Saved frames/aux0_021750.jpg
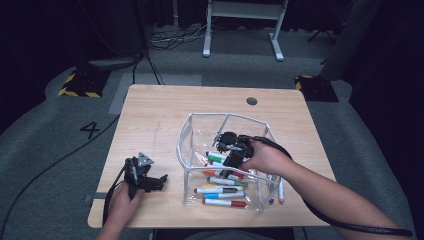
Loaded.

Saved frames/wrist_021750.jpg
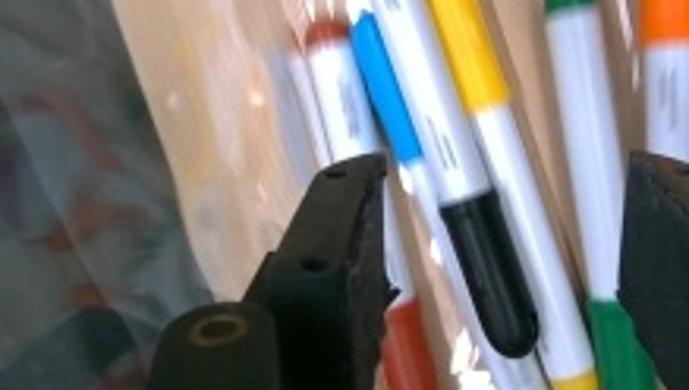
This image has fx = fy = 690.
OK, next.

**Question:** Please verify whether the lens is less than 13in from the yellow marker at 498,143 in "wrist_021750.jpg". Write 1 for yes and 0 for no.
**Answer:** 1

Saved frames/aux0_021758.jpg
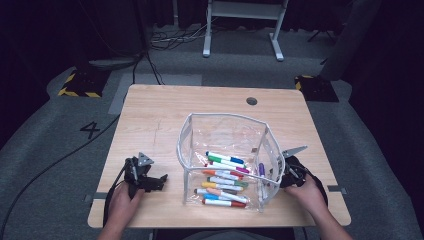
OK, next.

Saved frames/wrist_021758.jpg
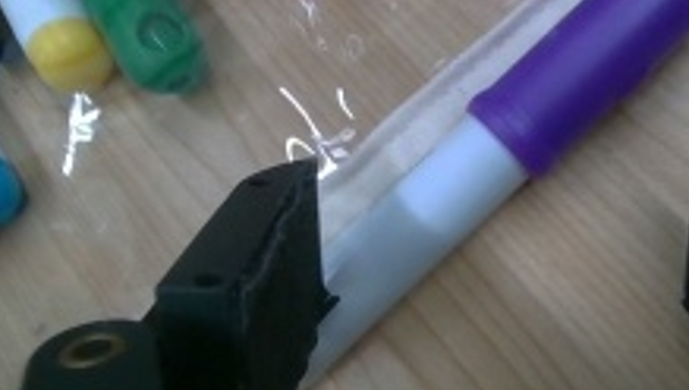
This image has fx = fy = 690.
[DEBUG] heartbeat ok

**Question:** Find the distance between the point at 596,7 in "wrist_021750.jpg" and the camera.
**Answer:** 6.9in

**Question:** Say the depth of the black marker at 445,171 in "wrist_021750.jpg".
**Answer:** 7.5in

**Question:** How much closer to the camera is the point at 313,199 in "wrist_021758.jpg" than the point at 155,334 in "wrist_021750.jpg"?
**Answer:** 6.9in

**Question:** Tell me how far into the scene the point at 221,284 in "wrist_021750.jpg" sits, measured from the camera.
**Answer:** 9.6in

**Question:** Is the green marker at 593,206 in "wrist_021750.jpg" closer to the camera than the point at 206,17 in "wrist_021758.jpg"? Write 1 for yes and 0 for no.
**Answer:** 0

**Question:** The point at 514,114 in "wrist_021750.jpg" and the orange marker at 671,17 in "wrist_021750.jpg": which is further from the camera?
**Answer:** The point at 514,114 in "wrist_021750.jpg"

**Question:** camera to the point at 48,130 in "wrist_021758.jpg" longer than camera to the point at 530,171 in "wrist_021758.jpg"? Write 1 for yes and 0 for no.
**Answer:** 1

